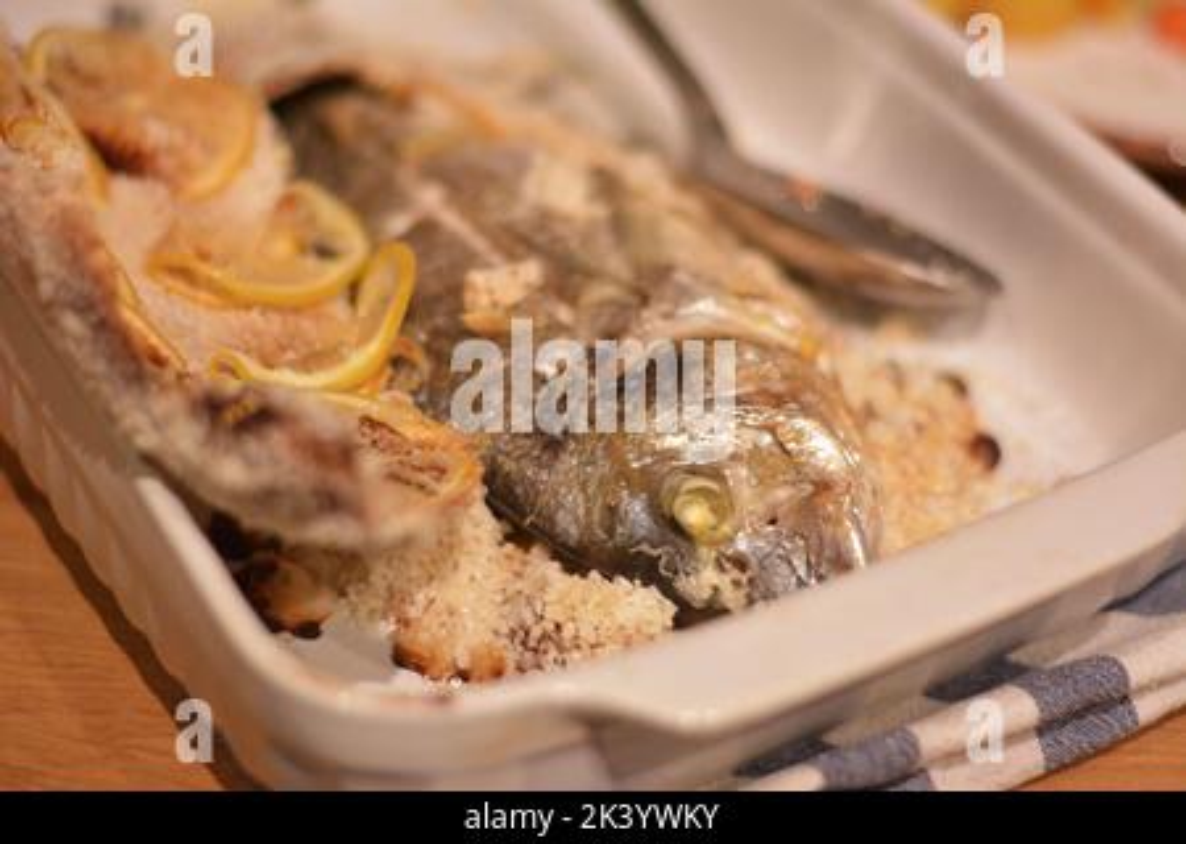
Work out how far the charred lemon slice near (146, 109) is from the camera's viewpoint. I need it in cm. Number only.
60.1
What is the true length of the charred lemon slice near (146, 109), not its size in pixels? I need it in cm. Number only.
6.3
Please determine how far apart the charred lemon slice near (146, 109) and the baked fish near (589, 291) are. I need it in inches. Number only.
5.2
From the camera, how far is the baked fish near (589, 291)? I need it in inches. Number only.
21.8
